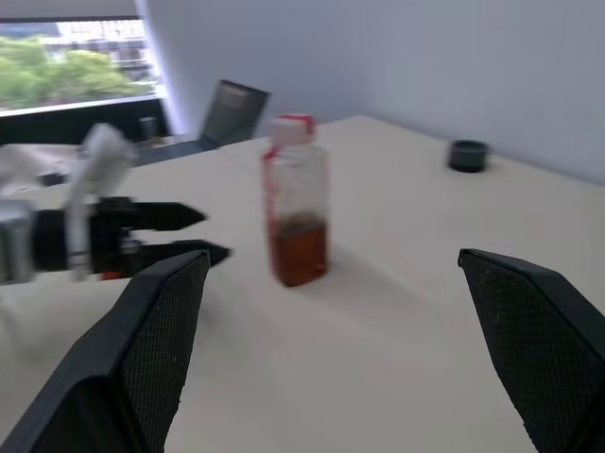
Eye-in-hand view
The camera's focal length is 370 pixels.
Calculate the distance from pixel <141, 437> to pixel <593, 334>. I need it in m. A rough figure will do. 0.08 m
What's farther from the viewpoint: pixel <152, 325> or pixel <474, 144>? pixel <474, 144>
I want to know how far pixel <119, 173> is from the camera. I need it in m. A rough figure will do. 0.28 m
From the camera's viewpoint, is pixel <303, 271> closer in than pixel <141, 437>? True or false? false
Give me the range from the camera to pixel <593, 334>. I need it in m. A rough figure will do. 0.06 m
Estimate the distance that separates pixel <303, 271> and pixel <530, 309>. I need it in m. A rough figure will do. 0.30 m
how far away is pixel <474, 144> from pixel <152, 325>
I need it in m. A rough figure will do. 0.65 m
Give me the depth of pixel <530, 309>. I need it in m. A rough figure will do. 0.07 m
